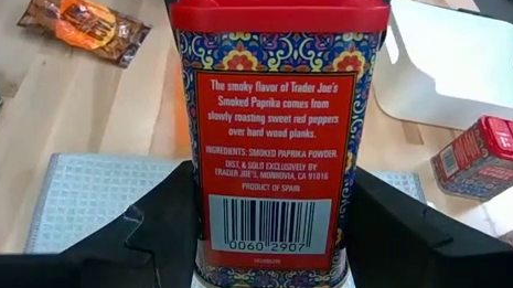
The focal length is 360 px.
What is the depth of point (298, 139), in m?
0.078
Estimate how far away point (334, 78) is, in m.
0.073
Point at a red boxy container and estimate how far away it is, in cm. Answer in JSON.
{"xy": [498, 153], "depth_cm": 32.6}
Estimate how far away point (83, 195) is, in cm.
29.2
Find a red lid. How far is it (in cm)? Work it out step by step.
Position in the image: (275, 4)
Edge pixels: (173, 4), (385, 4)
Size in pixels = 385 − 173 = 212 px
Actual size ≈ 4.2 cm
Depth = focal length × actual size ÷ size in pixels = 360 × 4.2 ÷ 212 = 7.1 cm
